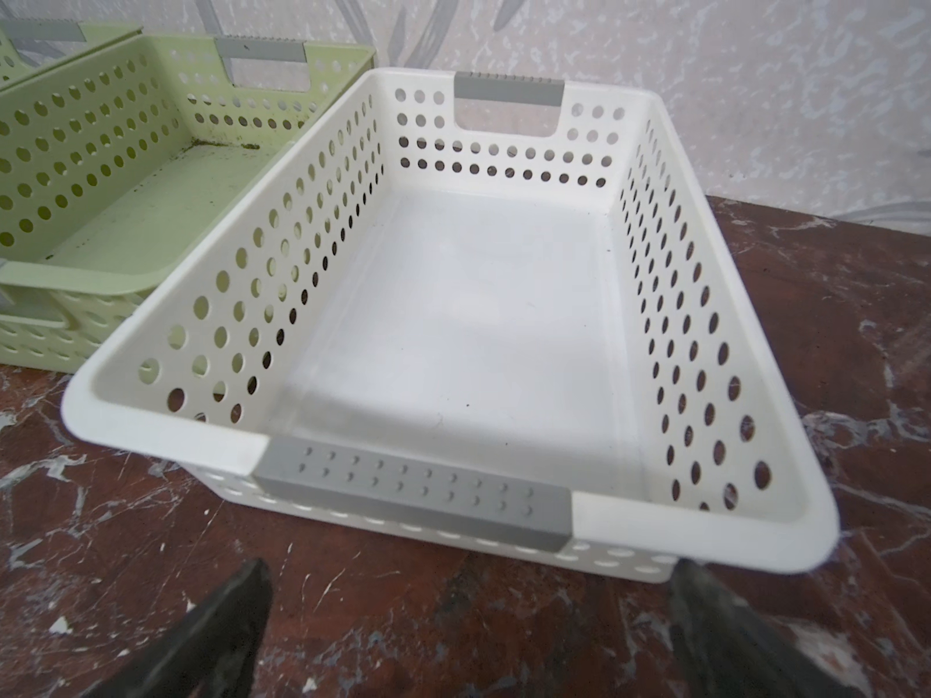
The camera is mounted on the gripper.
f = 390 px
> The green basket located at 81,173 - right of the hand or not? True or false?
false
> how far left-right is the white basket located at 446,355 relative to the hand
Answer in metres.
left 0.014 m
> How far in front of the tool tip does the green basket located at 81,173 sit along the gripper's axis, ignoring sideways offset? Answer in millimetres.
256 mm
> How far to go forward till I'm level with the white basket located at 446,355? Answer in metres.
0.142 m
